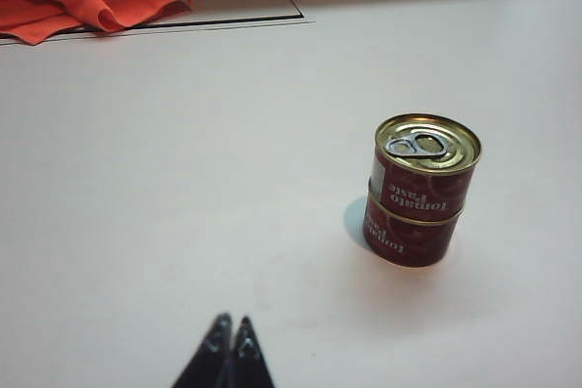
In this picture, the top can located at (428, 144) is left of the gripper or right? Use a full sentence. Measured against the claw, the top can located at (428, 144) lies right.
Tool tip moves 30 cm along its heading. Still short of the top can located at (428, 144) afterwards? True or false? false
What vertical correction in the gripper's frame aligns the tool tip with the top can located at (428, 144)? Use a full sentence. In the gripper frame, the vertical correction needed to align with the top can located at (428, 144) is 3.0 cm down.
